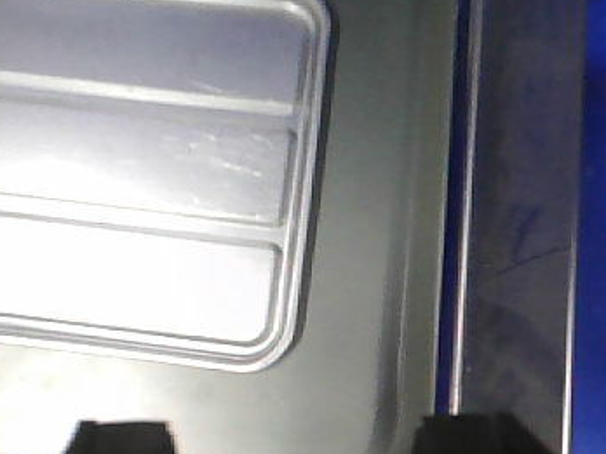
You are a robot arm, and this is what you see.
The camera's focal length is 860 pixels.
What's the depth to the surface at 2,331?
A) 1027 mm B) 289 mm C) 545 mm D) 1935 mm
B

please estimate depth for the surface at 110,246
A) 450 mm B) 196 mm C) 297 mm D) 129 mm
C

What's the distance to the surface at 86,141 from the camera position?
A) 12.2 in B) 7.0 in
A

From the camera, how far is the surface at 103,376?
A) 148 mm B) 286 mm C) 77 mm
B

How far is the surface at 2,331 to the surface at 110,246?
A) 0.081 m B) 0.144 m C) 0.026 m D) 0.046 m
D

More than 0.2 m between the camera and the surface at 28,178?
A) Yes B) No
A

